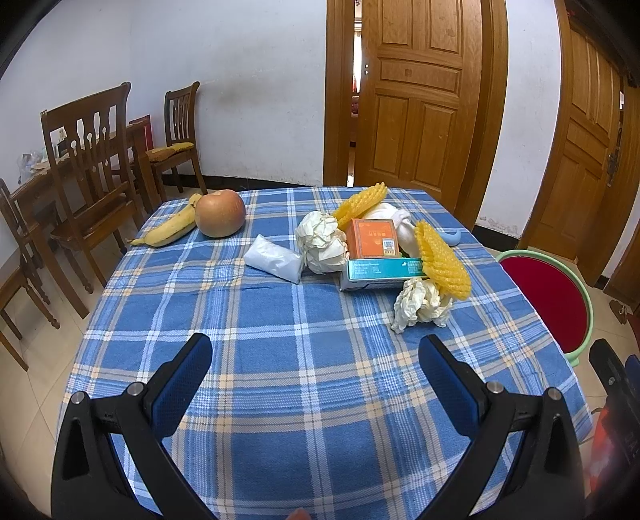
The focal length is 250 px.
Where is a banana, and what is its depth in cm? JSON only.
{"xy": [183, 221], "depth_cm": 31.8}
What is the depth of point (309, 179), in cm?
153.5
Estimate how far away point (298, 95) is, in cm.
118.8
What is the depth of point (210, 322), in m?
0.219
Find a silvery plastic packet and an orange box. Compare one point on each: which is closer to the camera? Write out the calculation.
Silvery plastic packet: pixel (279, 261), depth ≈ 25.8 cm
Orange box: pixel (370, 237), depth ≈ 23.0 cm
Compare the depths: 23.0 < 25.8
Answer: orange box
